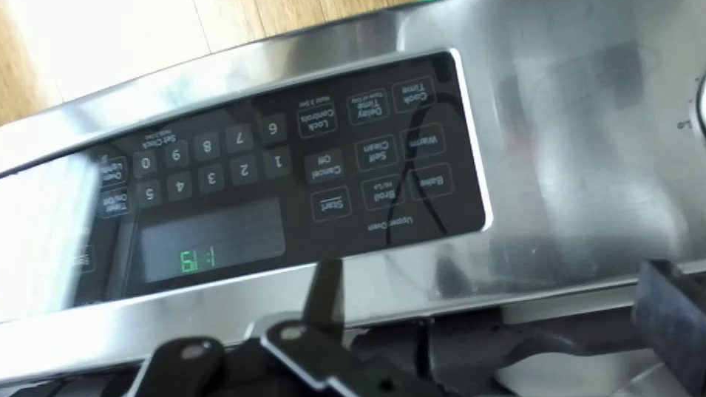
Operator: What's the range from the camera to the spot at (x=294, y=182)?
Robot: Close to 27.0 cm.
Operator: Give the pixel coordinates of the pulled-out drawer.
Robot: I'd need a view that shows the pulled-out drawer, and this one doesn't.
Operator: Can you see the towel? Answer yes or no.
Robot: No.
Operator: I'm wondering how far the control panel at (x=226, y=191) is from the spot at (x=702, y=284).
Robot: Best guess: 22.5 cm.
